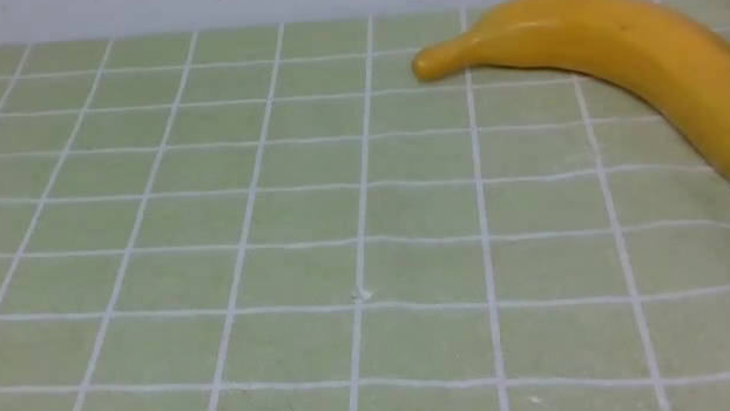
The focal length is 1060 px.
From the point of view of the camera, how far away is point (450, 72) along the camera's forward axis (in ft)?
1.753

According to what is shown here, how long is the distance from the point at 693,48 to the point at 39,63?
334 mm

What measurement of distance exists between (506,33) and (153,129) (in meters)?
0.175

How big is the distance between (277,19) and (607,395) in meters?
0.320

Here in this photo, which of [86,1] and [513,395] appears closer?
[513,395]

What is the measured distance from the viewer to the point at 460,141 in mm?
484

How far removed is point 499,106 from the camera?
50.9cm

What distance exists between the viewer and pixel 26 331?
390mm

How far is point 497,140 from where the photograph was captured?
1.588 feet

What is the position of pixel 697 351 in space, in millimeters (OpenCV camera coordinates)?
(110, 49, 368)

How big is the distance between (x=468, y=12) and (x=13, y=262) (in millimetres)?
289

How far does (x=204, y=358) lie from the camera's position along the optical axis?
0.374 m

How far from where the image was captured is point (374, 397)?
35.4 cm

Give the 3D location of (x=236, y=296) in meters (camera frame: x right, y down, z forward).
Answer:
(-0.049, 0.035, 0.402)

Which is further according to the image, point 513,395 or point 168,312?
point 168,312

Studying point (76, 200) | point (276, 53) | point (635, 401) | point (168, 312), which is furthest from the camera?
point (276, 53)

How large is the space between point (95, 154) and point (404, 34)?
180mm

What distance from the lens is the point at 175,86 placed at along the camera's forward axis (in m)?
0.545

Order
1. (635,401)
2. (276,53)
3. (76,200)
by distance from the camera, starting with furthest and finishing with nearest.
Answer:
(276,53) → (76,200) → (635,401)

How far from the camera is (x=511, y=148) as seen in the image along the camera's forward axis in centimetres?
47.8

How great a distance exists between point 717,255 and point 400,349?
0.126 meters

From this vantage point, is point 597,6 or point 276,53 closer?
point 597,6

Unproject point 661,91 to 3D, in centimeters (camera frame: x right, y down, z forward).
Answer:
(12.6, -4.9, 47.9)
